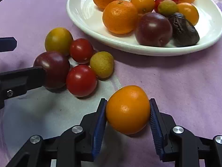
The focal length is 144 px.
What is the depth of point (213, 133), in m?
0.11
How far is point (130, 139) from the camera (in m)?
0.11
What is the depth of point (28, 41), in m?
0.19
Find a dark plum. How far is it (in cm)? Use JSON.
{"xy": [54, 68], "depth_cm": 12.1}
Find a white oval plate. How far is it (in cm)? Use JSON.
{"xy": [211, 37], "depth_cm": 15.3}
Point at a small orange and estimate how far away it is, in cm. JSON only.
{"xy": [128, 109], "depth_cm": 9.7}
